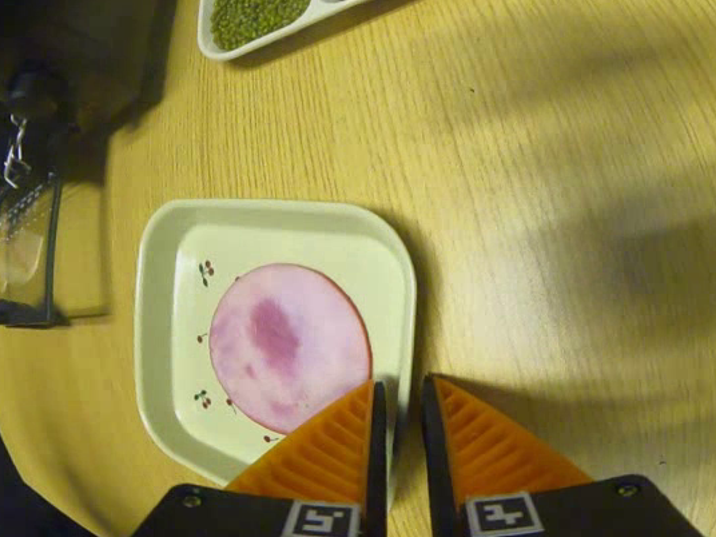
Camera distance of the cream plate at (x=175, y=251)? Depth: 20.8 centimeters.
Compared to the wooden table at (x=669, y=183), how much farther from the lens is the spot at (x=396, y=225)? My estimate is 4.6 centimeters.
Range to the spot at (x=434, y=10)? 14.8 centimeters or so.
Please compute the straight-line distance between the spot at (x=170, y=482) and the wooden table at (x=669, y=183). approx 32.0 centimeters
